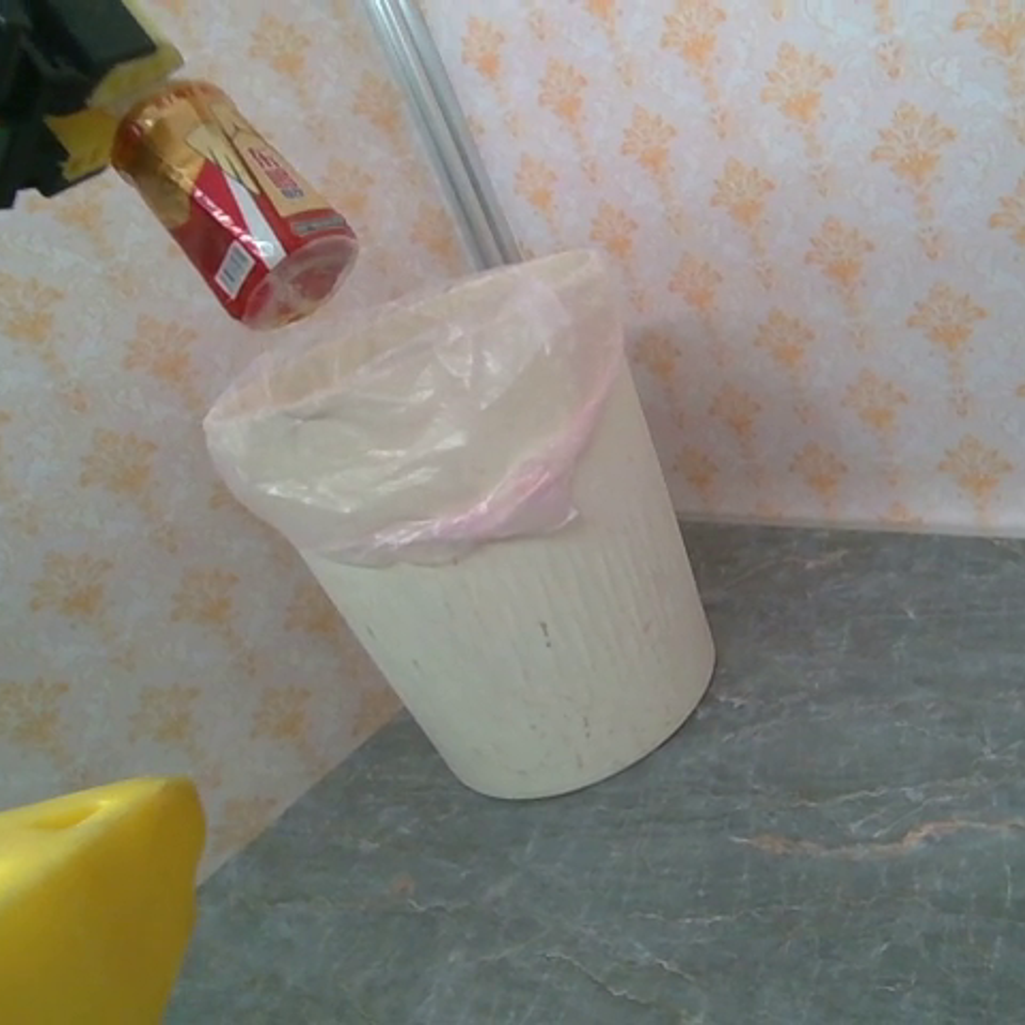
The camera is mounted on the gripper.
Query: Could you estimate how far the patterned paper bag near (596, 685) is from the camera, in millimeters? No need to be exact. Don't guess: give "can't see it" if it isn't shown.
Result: can't see it
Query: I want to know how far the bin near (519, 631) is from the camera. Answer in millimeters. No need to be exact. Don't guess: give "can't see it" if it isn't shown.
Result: Around 482 mm
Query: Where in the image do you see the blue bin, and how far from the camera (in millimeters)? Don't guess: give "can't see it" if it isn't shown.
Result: can't see it
